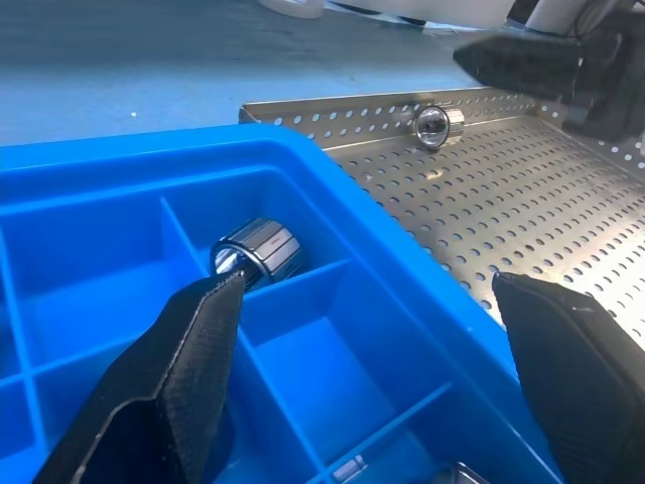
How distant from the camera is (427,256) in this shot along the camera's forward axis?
14.2 cm

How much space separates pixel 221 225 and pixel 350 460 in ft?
0.359

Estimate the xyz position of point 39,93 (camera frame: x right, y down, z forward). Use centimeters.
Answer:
(-17.7, -9.4, 24.2)

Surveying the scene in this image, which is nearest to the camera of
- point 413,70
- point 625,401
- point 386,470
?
point 625,401

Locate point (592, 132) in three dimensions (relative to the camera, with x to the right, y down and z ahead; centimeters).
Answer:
(12.6, -5.2, 18.2)

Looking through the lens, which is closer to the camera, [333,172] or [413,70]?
[333,172]

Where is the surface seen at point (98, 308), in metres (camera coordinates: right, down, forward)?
(-0.085, 0.024, 0.148)

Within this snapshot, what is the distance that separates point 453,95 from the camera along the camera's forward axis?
13.68 inches

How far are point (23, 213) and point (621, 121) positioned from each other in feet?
0.778

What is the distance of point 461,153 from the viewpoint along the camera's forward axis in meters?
0.343

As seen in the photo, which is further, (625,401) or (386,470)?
(386,470)

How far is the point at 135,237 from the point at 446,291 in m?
0.117

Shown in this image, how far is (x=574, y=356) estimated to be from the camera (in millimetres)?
71

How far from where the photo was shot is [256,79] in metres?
0.336

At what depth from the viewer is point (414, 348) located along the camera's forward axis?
137mm

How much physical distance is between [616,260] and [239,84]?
31.6 centimetres

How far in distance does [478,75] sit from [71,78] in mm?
259

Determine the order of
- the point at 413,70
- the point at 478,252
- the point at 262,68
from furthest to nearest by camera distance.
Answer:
the point at 413,70, the point at 262,68, the point at 478,252

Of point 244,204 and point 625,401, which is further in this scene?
point 244,204

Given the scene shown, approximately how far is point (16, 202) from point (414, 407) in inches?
5.49

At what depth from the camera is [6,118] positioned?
0.217 metres

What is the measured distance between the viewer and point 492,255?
24.4 cm

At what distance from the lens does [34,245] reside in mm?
130
